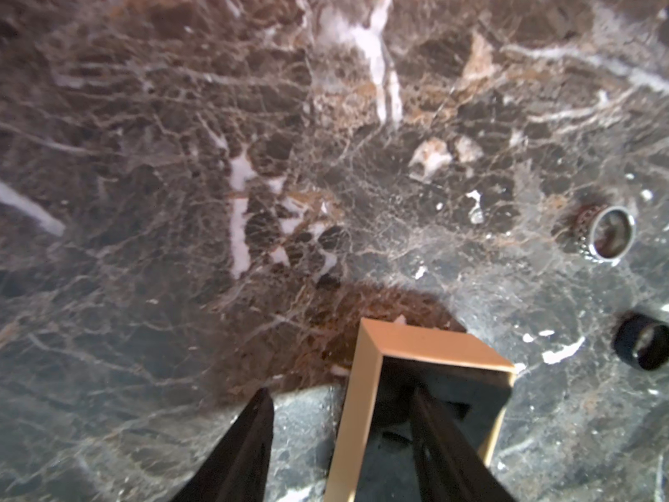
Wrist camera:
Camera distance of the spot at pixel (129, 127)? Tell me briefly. Measured from the camera, the spot at pixel (129, 127) is 0.087 m away.
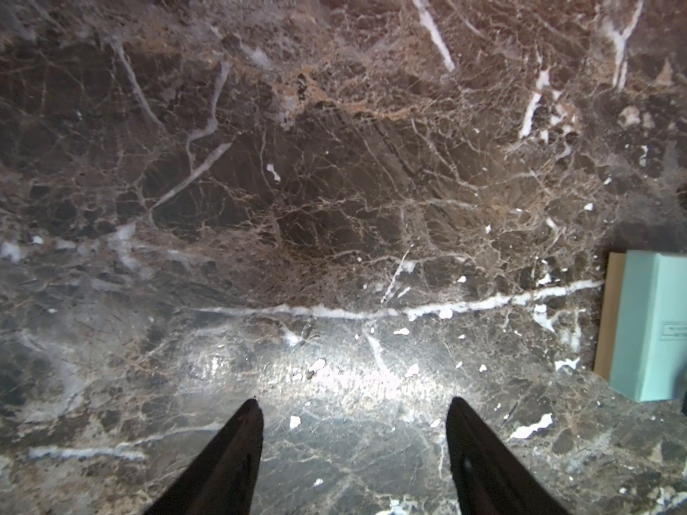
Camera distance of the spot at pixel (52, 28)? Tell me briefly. Measured from the camera, the spot at pixel (52, 28) is 0.122 m away.
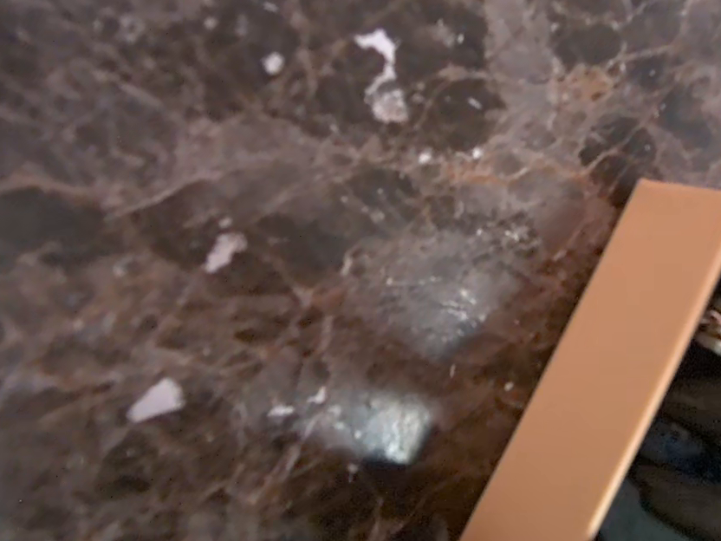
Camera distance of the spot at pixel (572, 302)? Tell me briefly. Measured from the camera, the spot at pixel (572, 302) is 0.099 m away.
